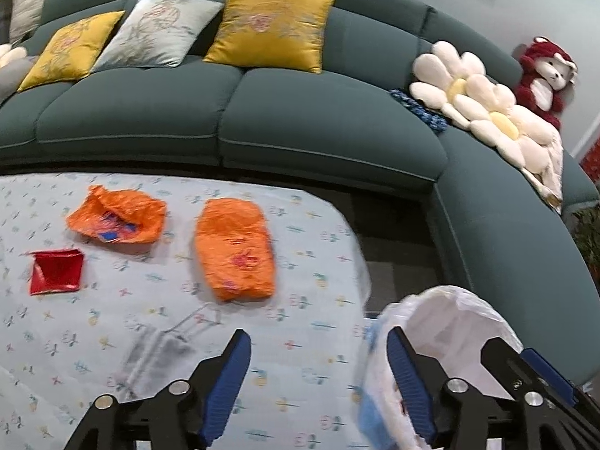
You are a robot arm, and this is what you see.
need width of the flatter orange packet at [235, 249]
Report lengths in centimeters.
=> Looks like 8.7 cm.
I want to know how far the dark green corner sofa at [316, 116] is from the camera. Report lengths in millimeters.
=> Depth: 692 mm.
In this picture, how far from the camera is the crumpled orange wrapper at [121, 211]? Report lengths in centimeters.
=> The depth is 28.8 cm.
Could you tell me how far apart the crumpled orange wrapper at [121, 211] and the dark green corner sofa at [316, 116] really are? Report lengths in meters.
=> ~0.581 m
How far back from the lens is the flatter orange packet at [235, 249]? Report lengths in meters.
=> 0.295 m.
